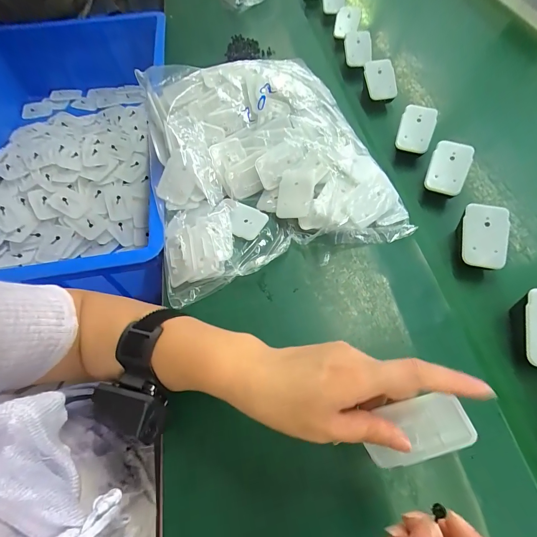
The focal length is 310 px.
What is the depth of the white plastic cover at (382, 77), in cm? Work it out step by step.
Edge pixels: (380, 59), (380, 101)
Physical size: about 6.3 cm
Size in the image = 101 - 59 = 42 px
Depth = focal length * physical size / size in the image = 310 * 6.3 / 42 = 46.5 cm
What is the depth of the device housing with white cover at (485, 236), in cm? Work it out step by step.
Edge pixels: (485, 205), (485, 269)
Physical size: about 7.0 cm
Size in the image = 269 - 205 = 64 px
Depth = focal length * physical size / size in the image = 310 * 7.0 / 64 = 33.9 cm
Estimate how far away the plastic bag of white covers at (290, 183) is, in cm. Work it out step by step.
Edge pixels: (166, 289), (408, 212)
Physical size: about 32.2 cm
Size in the image = sqrt((408 - 166)^2 + (289 - 212)^2) = 254 px
Depth = focal length * physical size / size in the image = 310 * 32.2 / 254 = 39.3 cm
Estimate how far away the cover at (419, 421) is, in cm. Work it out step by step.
Edge pixels: (363, 445), (467, 415)
Physical size: about 7.2 cm
Size in the image = sqrt((467 - 363)^2 + (445 - 415)^2) = 108 px
Depth = focal length * physical size / size in the image = 310 * 7.2 / 108 = 20.7 cm
